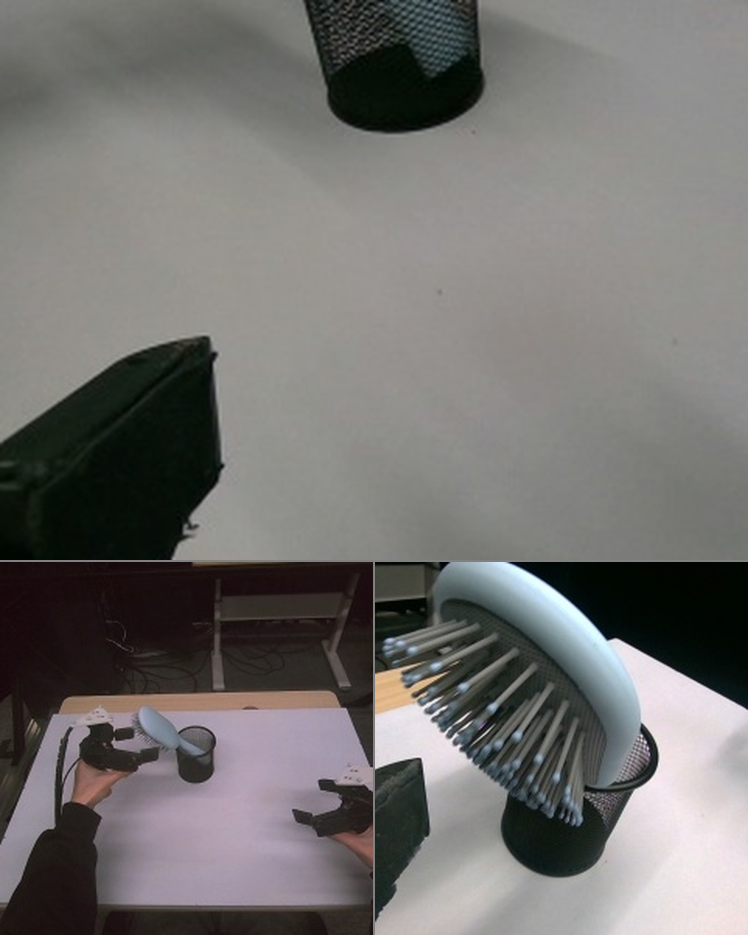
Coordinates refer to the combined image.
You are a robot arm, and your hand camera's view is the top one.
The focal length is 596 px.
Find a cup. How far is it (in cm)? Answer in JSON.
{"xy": [397, 50], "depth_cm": 26.5}
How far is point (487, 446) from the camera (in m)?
0.178
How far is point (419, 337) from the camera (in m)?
0.208
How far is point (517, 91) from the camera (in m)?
0.304
